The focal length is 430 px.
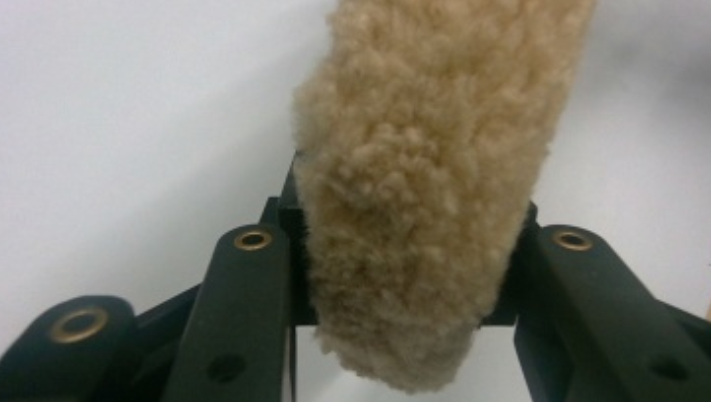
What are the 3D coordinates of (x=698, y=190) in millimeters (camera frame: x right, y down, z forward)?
(209, -7, 255)

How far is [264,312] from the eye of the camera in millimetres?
62

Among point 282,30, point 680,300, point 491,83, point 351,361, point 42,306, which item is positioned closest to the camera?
point 491,83

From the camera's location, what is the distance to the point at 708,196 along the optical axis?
25.4cm

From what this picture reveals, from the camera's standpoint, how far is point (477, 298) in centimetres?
8.0

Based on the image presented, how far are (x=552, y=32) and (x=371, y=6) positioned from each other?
30 mm

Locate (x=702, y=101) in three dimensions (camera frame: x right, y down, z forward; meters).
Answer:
(0.256, -0.074, 0.308)

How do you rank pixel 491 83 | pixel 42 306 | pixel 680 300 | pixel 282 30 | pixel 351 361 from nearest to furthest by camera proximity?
pixel 491 83
pixel 351 361
pixel 42 306
pixel 680 300
pixel 282 30

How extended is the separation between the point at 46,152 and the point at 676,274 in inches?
12.18

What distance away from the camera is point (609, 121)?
0.274 metres

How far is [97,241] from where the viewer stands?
0.566 ft

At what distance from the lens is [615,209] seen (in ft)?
0.767

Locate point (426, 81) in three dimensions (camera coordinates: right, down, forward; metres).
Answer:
(0.012, -0.019, 0.069)

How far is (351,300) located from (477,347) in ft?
0.378

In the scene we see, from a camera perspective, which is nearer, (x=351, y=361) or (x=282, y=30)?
(x=351, y=361)

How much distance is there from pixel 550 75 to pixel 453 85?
0.053 feet

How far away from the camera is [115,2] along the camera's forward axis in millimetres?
247

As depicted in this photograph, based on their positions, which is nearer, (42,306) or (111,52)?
(42,306)

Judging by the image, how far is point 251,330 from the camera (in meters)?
0.059

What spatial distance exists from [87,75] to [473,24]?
0.711 ft

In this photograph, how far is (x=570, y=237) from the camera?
79mm

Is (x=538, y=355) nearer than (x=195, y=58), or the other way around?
(x=538, y=355)

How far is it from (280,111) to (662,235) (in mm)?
218
